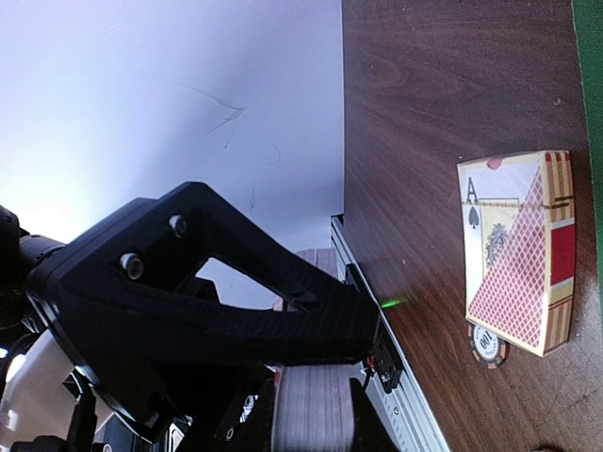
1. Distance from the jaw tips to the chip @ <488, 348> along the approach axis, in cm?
6.2cm
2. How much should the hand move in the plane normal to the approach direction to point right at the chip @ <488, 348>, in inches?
right: 4.5in / down: 2.2in
